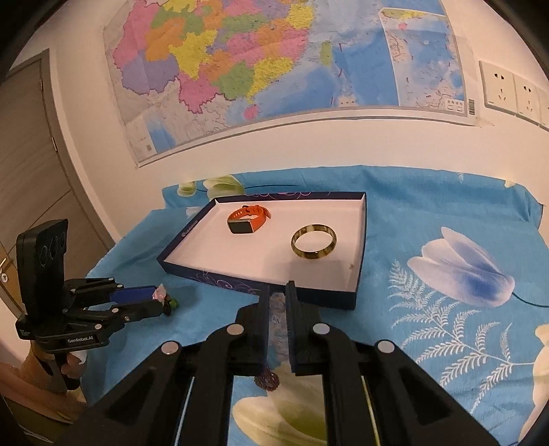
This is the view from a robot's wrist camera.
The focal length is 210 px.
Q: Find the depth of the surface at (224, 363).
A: Measured from the camera, the surface at (224, 363) is 6.0 centimetres away.
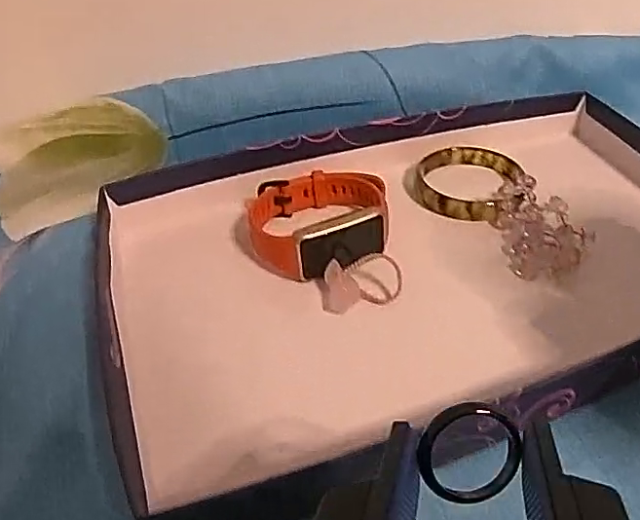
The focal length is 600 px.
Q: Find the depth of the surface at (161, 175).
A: Measured from the camera, the surface at (161, 175) is 29.6 centimetres away.
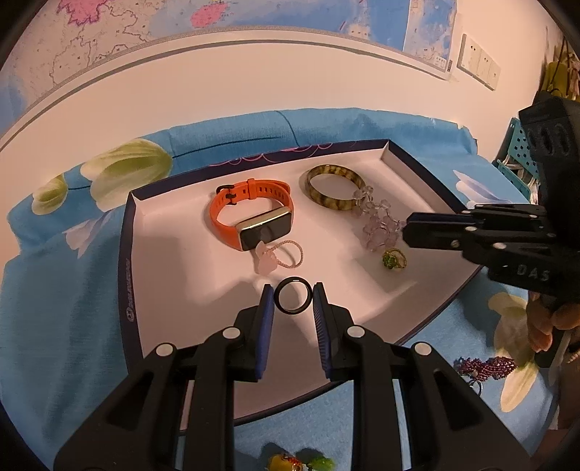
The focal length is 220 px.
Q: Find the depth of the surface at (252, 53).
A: Measured from the camera, the surface at (252, 53) is 18.3 centimetres away.
